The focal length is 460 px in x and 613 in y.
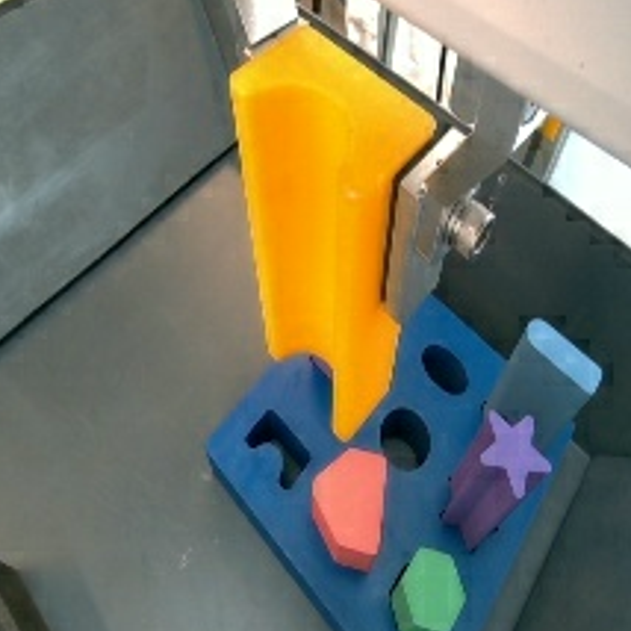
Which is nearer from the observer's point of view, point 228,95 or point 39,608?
point 39,608

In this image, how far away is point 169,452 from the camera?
0.434m

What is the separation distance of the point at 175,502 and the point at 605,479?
38.9 cm

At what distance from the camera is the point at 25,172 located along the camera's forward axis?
1.584 ft

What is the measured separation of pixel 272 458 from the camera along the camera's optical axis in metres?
0.381

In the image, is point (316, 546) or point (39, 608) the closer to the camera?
point (316, 546)

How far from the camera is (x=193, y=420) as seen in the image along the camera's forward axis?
1.469ft

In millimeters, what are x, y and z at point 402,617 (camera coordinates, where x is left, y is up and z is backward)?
(-59, -155, -311)

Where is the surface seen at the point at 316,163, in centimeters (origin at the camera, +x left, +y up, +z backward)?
(0.0, 3.3, -13.2)

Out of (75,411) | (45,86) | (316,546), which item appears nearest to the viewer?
(316,546)

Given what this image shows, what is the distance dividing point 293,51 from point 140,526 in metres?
0.371

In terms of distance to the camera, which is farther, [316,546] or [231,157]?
[231,157]

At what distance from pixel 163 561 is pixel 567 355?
34.2 centimetres

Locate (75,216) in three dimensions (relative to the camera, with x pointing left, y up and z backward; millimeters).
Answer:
(265, 82, -507)

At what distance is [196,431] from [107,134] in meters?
0.280

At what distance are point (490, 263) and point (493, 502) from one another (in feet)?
0.658

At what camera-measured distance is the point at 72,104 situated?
504 millimetres

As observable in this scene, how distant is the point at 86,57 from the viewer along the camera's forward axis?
1.673 feet

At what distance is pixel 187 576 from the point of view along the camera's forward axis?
0.388 m

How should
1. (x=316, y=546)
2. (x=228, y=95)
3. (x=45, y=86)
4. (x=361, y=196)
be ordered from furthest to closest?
(x=228, y=95) > (x=45, y=86) > (x=316, y=546) > (x=361, y=196)

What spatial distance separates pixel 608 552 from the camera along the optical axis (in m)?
0.363

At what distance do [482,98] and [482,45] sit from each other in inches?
1.00

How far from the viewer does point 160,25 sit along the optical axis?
1.799 ft
